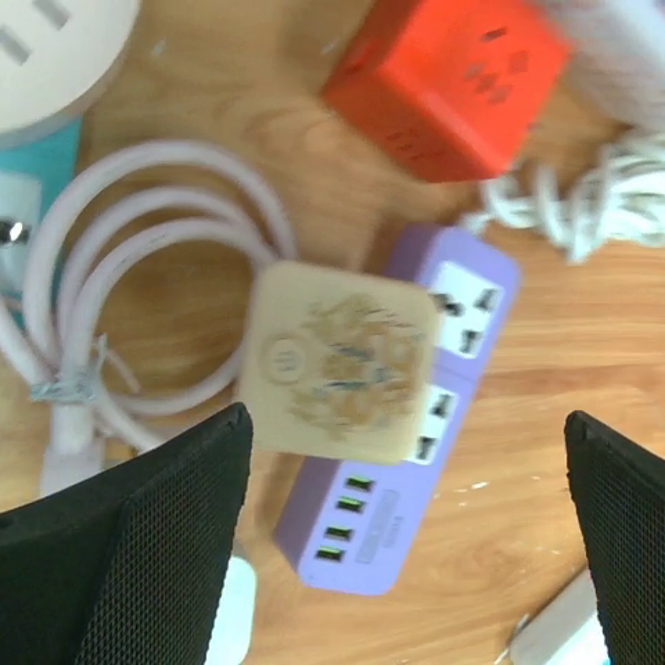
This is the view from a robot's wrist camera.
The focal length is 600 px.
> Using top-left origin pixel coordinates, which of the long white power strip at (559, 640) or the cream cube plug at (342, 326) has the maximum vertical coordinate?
the long white power strip
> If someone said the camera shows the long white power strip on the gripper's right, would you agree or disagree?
agree
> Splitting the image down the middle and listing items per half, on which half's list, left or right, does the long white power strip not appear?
left
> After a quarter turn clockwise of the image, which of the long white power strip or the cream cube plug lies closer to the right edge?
the cream cube plug
